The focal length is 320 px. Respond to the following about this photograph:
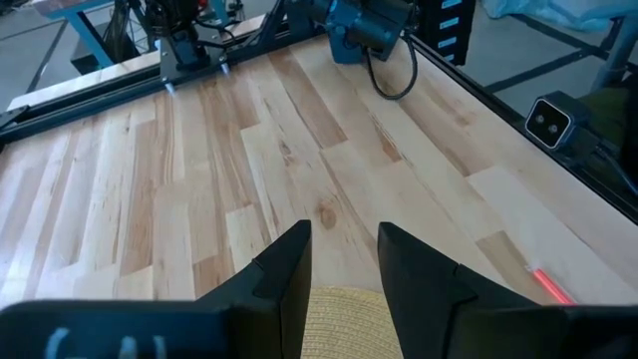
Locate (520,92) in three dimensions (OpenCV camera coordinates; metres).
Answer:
(1.261, -0.574, 2.023)

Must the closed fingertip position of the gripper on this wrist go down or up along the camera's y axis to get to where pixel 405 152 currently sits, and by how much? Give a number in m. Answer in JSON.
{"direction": "up", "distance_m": 0.058}

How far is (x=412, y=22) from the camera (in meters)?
0.696

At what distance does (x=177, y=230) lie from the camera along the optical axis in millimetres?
386

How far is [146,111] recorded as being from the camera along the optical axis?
0.579 meters

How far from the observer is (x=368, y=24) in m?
0.412

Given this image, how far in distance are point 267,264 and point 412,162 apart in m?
0.348

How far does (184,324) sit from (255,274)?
0.107 ft

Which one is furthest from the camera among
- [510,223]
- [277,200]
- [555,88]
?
[555,88]

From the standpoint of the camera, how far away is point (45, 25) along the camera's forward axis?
3.950 metres

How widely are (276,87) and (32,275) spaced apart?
42.1 cm

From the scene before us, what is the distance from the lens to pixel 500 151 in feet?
1.250

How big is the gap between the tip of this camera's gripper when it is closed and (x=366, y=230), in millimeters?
238

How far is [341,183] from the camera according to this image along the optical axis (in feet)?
1.281

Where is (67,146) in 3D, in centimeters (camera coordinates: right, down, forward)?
(-43.8, -6.4, 55.0)

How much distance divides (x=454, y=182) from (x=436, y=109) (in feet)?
0.437

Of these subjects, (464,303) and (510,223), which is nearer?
(464,303)

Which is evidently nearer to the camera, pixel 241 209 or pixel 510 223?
pixel 510 223

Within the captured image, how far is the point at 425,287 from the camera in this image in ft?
0.234

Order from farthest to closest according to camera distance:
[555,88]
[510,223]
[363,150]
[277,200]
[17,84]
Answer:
[17,84], [555,88], [363,150], [277,200], [510,223]

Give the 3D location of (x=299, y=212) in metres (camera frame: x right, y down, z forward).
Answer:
(-0.025, 0.034, 0.373)

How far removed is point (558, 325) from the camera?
0.124 ft

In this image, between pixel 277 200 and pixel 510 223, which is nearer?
pixel 510 223

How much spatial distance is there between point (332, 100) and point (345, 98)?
0.80 inches

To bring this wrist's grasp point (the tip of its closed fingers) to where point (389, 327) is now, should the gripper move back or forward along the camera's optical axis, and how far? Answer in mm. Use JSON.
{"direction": "forward", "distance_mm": 166}

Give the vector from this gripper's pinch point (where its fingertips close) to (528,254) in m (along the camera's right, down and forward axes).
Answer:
(0.183, 0.047, 0.188)
